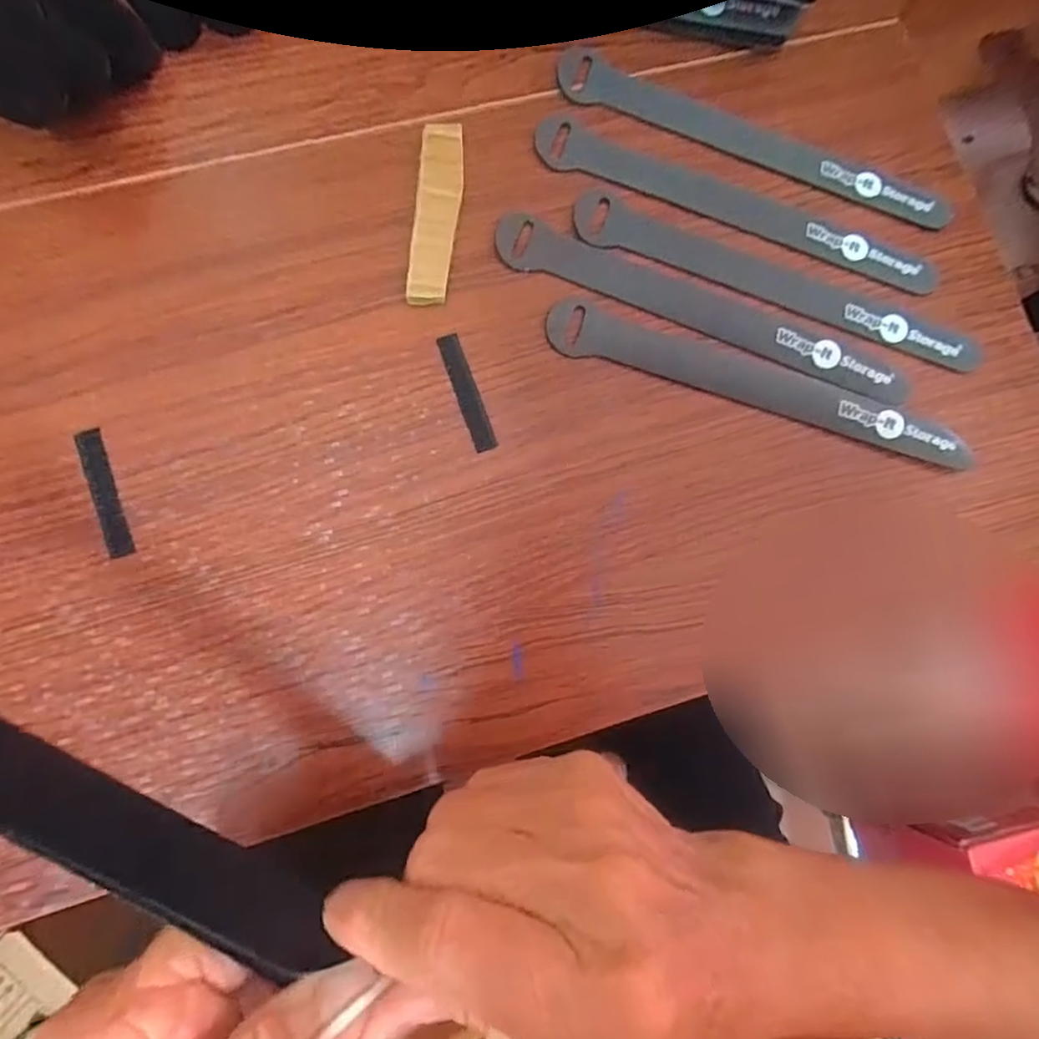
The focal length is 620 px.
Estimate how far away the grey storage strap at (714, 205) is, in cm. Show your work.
Edge pixels: (533, 133), (937, 274)
Real span ~ 20.3 cm
Span in the image = sqrt((937 - 533)**2 + (274 - 133)**2) = 428 px
Distance = focal length * real span / span in the image = 620 * 20.3 / 428 = 29.4 cm
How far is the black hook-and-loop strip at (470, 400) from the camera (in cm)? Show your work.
Edge pixels: (444, 335), (488, 451)
Real span ~ 5.4 cm
Span in the image = sqrt((488 - 444)**2 + (451 - 335)**2) = 124 px
Distance = focal length * real span / span in the image = 620 * 5.4 / 124 = 27.0 cm
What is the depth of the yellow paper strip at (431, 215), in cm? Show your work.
Edge pixels: (447, 123), (427, 305)
Real span ~ 8.3 cm
Span in the image = sqrt((447 - 427)**2 + (305 - 123)**2) = 183 px
Distance = focal length * real span / span in the image = 620 * 8.3 / 183 = 28.1 cm
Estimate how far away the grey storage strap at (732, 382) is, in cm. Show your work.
Edge pixels: (546, 323), (968, 449)
Real span ~ 19.8 cm
Span in the image = sqrt((968 - 546)**2 + (449 - 323)**2) = 440 px
Distance = focal length * real span / span in the image = 620 * 19.8 / 440 = 27.9 cm
